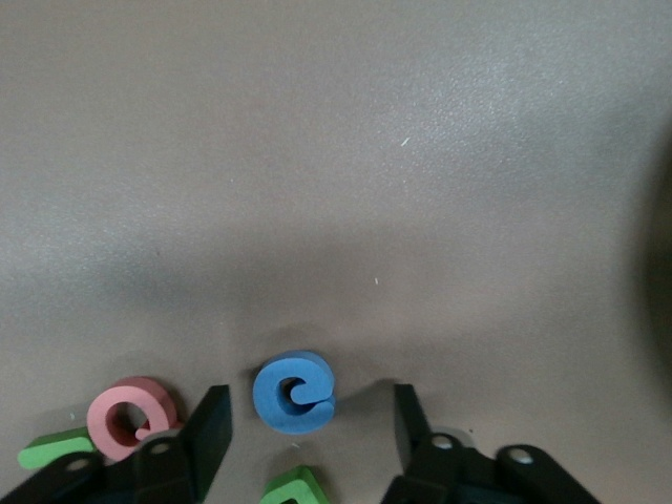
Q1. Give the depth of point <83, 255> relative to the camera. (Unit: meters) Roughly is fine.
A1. It's about 0.16 m away.

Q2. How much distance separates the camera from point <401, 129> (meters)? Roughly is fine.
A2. Approximately 0.15 m.

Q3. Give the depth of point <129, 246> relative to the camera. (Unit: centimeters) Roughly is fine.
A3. Looks like 16 cm.

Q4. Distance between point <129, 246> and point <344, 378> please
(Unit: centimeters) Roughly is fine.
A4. Close to 10 cm.

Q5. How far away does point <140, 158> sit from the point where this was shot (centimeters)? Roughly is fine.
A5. Point <140, 158> sits about 15 cm away.

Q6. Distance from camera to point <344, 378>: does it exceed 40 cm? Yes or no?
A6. no

